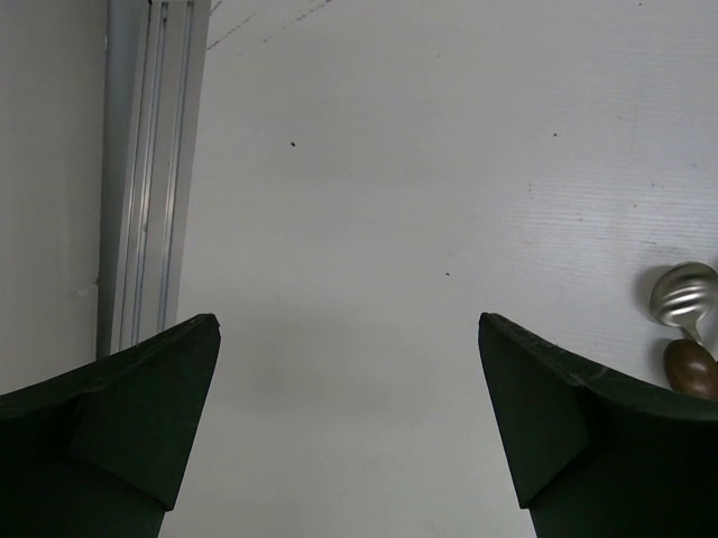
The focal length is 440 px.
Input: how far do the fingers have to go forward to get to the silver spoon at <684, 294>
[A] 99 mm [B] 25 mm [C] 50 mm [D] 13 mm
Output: [A]
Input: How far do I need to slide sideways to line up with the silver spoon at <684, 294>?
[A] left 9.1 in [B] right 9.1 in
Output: [B]
